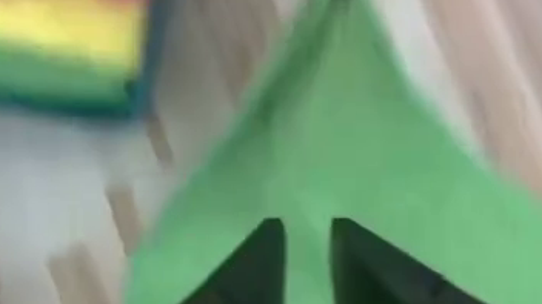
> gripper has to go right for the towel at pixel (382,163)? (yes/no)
yes
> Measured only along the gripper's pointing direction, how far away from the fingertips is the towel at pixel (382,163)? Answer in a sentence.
I'd say 7.2 inches.
